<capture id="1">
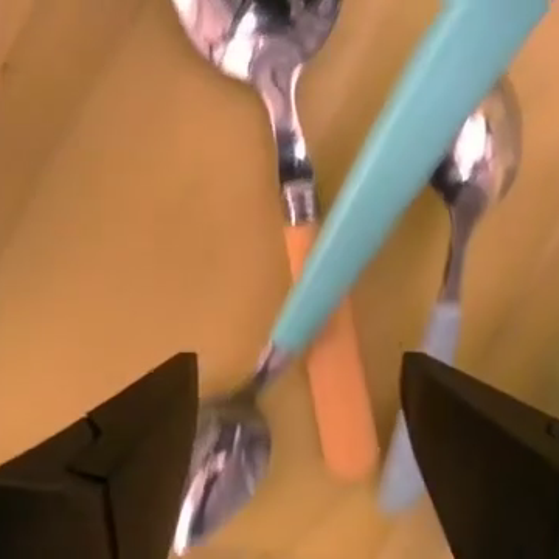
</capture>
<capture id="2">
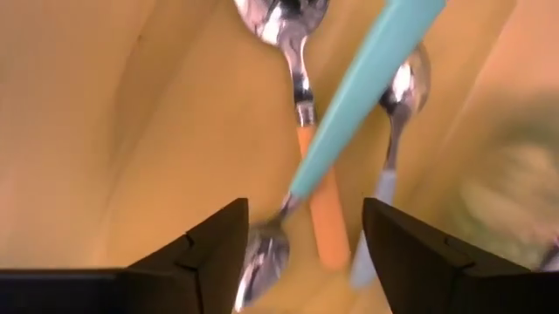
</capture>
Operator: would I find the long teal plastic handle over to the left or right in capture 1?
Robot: right
